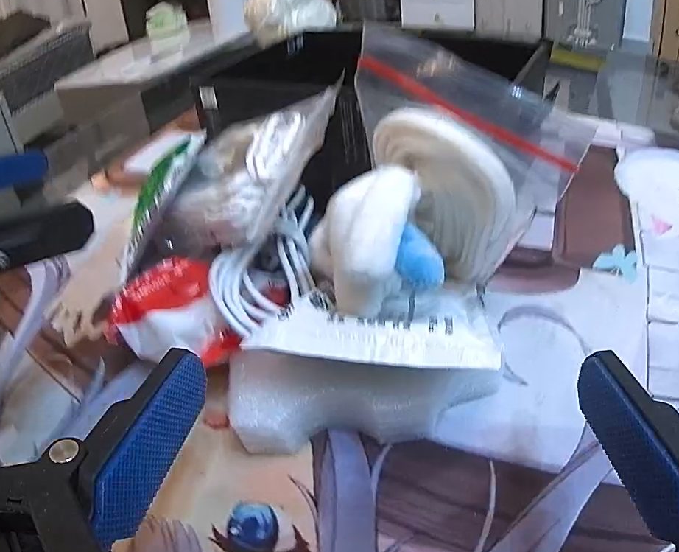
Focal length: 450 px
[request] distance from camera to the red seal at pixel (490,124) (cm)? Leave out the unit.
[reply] 12.3
